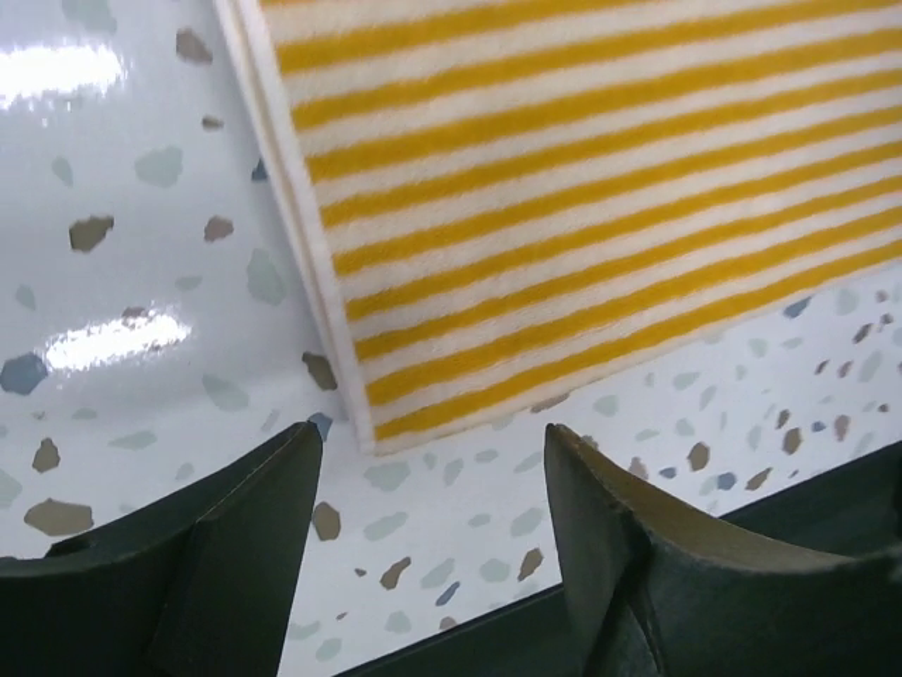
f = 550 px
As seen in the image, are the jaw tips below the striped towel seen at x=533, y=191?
yes

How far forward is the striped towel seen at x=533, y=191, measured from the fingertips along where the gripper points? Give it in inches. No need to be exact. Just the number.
4

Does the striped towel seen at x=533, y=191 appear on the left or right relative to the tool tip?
right

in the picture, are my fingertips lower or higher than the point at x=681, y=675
higher

